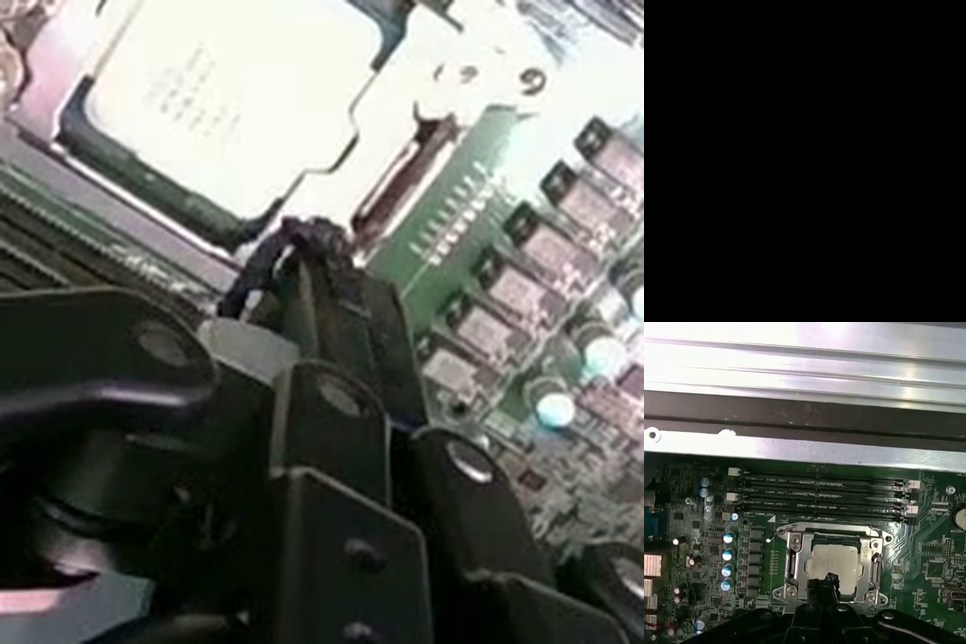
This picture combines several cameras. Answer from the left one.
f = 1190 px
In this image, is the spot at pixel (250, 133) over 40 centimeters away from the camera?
no

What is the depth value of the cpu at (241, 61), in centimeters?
21.1 centimeters

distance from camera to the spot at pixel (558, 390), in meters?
0.246 meters

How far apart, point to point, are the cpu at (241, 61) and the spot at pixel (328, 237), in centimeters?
5.9 centimeters

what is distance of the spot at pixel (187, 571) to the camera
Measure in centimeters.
11.2 centimeters

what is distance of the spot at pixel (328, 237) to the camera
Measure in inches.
6.5 inches

